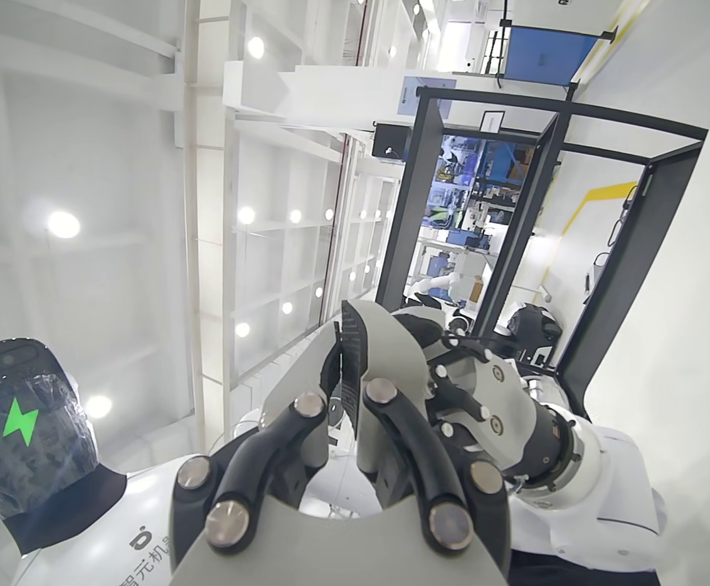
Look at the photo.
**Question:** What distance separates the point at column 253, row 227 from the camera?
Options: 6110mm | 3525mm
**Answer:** 3525mm

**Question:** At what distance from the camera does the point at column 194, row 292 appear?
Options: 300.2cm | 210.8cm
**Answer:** 300.2cm

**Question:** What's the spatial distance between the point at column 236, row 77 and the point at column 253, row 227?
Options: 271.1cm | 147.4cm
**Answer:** 147.4cm

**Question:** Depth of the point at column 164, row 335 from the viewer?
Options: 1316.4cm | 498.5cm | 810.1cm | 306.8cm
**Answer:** 306.8cm

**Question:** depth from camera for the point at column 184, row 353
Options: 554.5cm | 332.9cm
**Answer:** 332.9cm

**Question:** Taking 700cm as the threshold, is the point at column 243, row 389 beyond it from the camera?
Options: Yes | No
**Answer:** No

